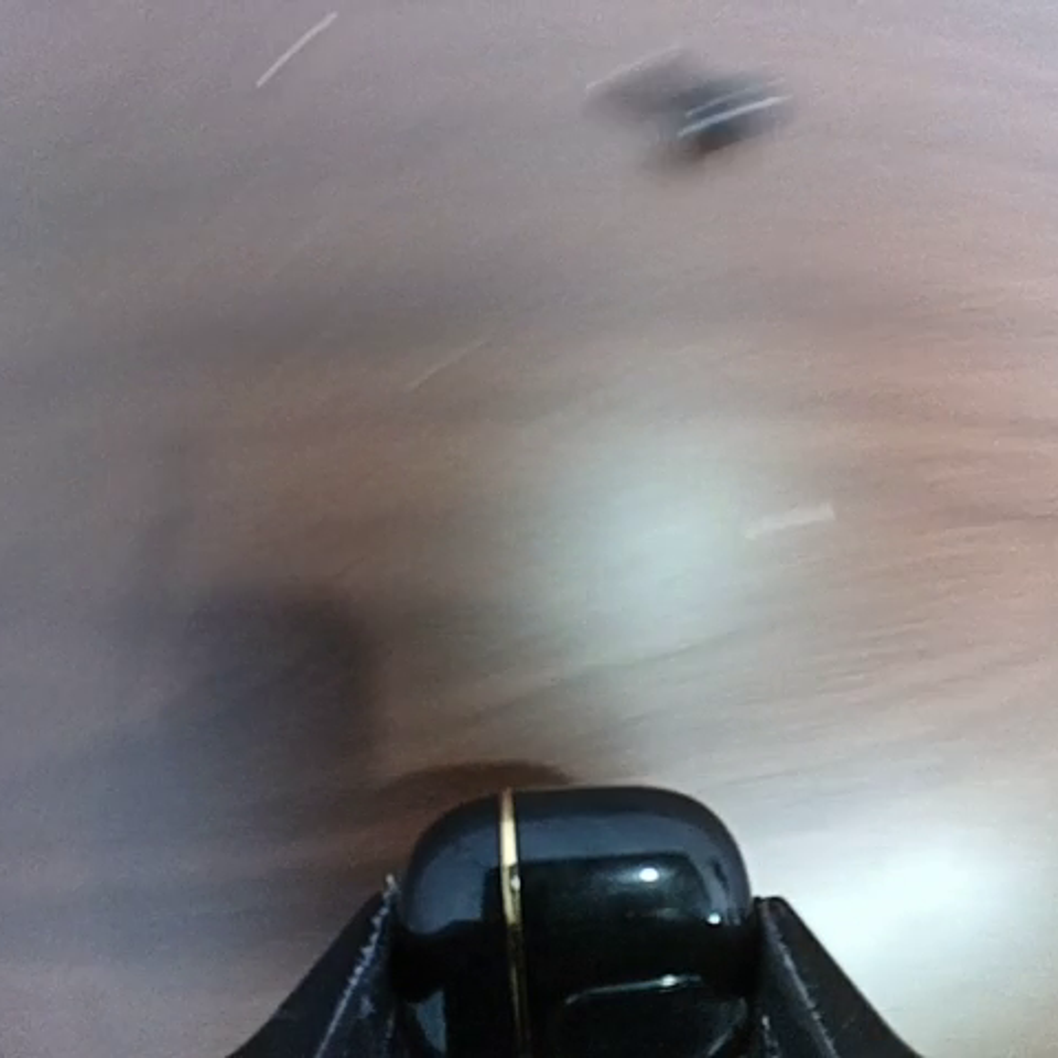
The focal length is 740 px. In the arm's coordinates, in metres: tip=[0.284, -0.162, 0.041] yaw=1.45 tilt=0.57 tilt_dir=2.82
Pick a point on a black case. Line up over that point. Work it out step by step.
Black case: pixel (574, 884)
Going straight down, the gripper lands at: (578, 936)
Error right in the picture ≈ -0.003 m
Error up in the picture ≈ 0.015 m
Picture right, in the arm's axes = (cos(yaw), sin(yaw)) = (cos(1.45), sin(1.45)) = (0.121, 0.993)
Picture up, in the arm's axes = (-sin(yaw), cos(yaw)) = (-0.993, 0.121)
Move = error right × picture right + error up × picture up = -0.003 × (0.121, 0.993) + 0.015 × (-0.993, 0.121) = (-0.015, -0.001) m
New position = tip + move = (0.284, -0.162) + (-0.015, -0.001) = (0.269, -0.163) m
Distance to move = √((-0.015)² + (-0.001)²) = 0.015 m
Already lined up (within 0.02 m)? 0.015 < 0.02, so yes
